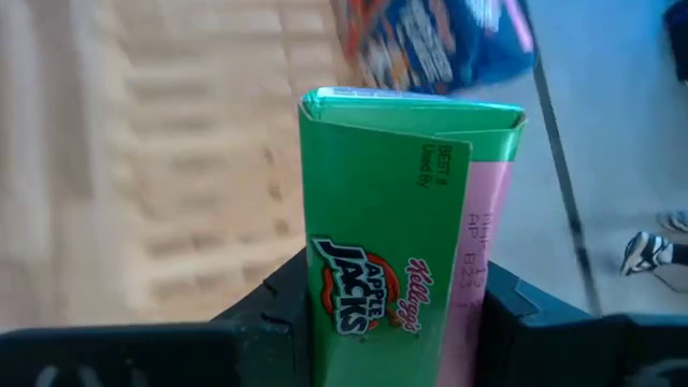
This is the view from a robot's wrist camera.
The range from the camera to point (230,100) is 41 centimeters.
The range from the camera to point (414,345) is 7 centimeters.
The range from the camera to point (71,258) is 35 centimeters.
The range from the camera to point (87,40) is 38 centimeters.
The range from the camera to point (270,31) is 44 centimeters.
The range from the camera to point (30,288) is 33 centimeters.
